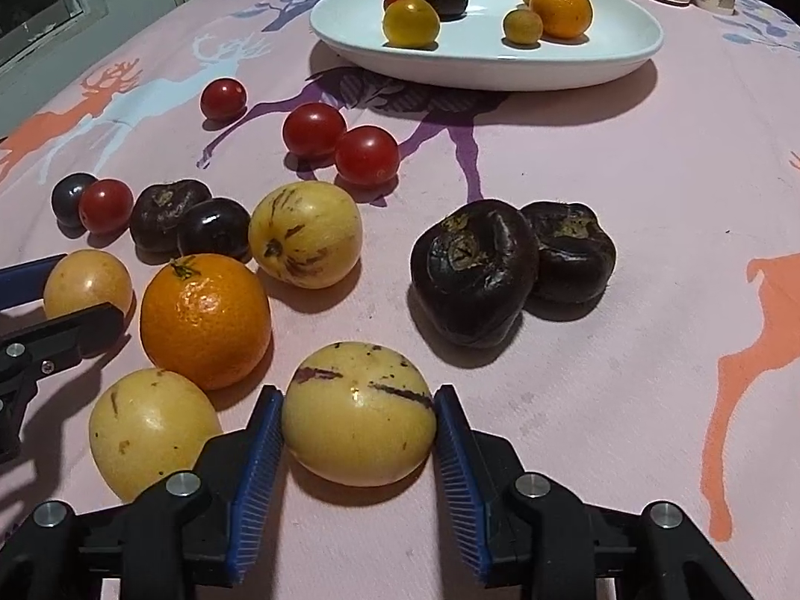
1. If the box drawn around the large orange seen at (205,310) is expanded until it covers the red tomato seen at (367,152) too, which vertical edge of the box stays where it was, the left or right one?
Left.
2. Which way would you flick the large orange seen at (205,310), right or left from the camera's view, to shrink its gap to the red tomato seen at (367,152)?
Right.
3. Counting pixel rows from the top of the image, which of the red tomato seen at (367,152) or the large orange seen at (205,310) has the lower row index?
The red tomato.
